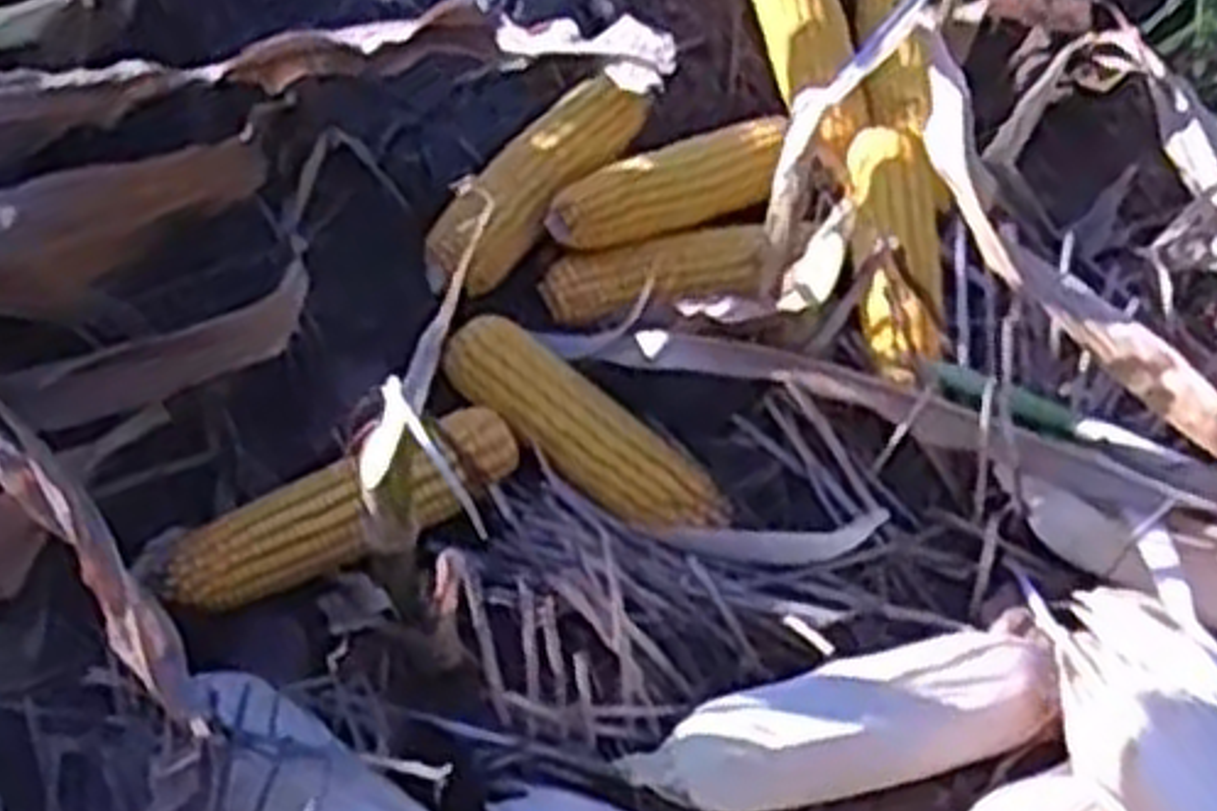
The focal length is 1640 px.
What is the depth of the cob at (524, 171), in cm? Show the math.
Edges: (621, 85), (431, 285)
Real size ≈ 16.8 cm
Size in pixels = sqrt((621 - 431)^2 + (285 - 85)^2) = 276 px
Depth = focal length * real size / size in pixels = 1640 * 16.8 / 276 = 99.8 cm
